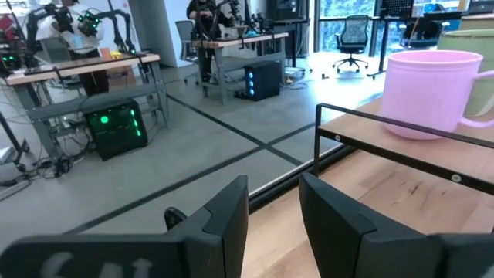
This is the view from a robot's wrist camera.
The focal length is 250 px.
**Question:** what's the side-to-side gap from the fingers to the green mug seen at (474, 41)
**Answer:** right: 10.1 inches

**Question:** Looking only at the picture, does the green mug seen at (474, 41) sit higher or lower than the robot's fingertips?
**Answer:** higher

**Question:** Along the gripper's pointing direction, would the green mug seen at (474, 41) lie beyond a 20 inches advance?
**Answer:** no

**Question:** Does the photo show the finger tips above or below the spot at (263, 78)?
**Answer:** below

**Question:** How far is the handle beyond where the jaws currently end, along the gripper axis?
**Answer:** about 6.1 inches

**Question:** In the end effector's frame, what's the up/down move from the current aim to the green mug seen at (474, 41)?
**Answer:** up: 2.6 inches

